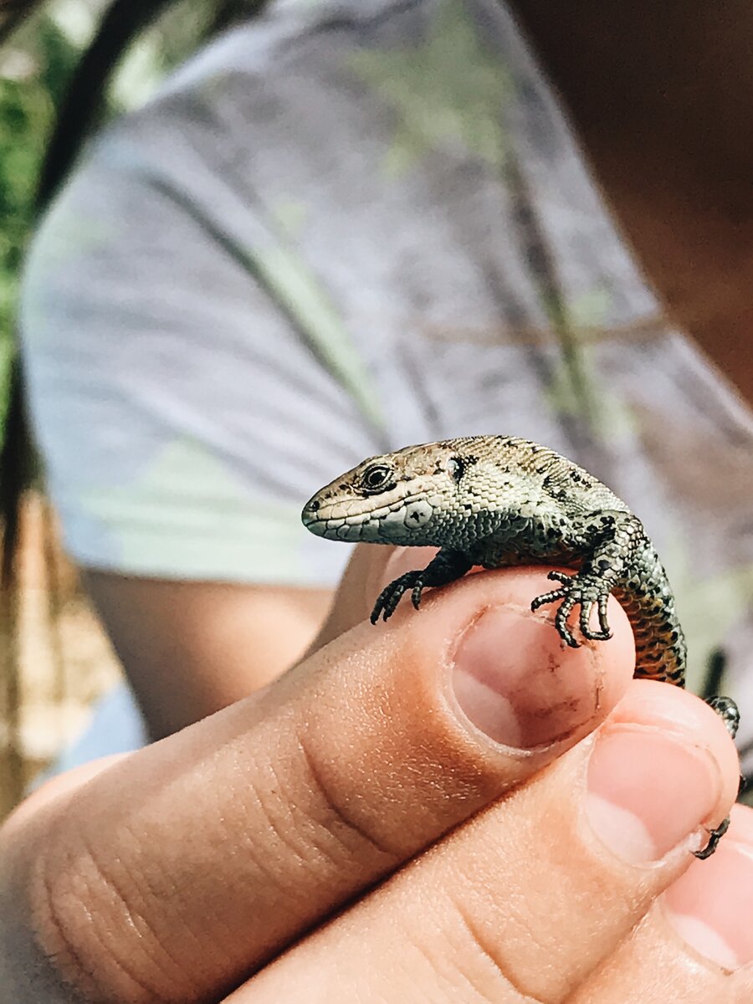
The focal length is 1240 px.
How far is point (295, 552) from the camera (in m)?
0.134
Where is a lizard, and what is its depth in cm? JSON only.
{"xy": [512, 532], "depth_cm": 9.1}
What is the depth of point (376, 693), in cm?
8.5
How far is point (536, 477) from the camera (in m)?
0.093
